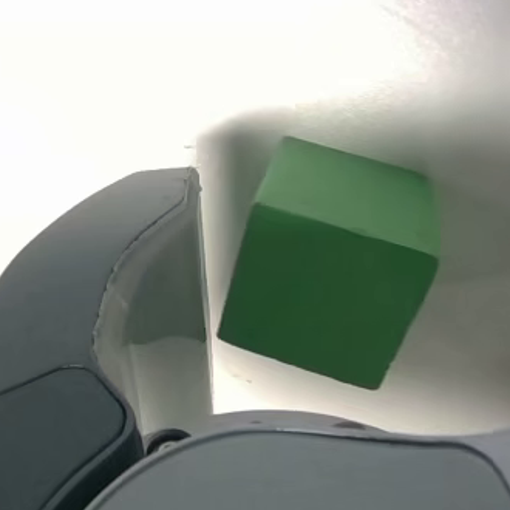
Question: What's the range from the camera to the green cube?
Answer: 127 mm

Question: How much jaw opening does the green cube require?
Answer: 39 mm

